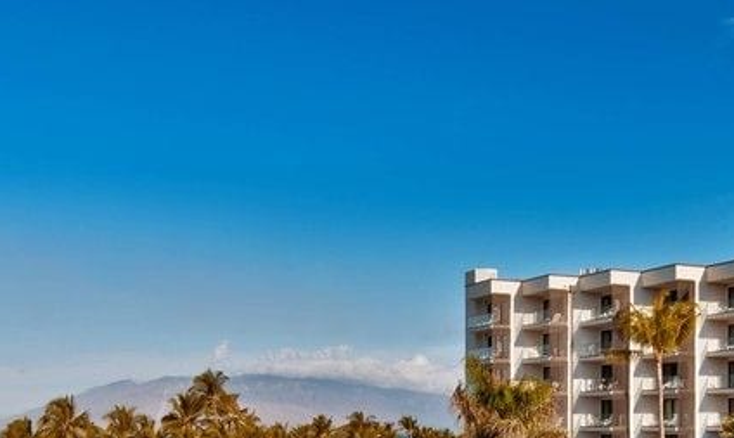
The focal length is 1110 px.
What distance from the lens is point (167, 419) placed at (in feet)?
242

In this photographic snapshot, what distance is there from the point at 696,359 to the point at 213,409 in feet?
112

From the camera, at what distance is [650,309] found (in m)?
59.6

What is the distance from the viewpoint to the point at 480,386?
4671 cm

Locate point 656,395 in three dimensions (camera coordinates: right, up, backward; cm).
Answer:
(1596, -974, -5992)

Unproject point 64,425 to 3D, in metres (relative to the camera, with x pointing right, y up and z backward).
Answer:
(-17.39, -11.93, -63.46)

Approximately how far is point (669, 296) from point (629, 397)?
5895mm

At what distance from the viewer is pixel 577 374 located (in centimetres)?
6321

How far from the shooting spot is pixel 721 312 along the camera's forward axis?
58.3 metres

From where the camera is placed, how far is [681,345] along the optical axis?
58530 millimetres

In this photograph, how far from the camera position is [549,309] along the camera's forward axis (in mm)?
65742

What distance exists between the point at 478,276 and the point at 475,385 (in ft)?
67.9

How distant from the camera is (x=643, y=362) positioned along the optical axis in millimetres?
60117

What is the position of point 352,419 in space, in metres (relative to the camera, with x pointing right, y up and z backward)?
(-0.85, -11.93, -64.81)

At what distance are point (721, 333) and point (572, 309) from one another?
8.73m

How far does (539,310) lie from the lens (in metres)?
66.2
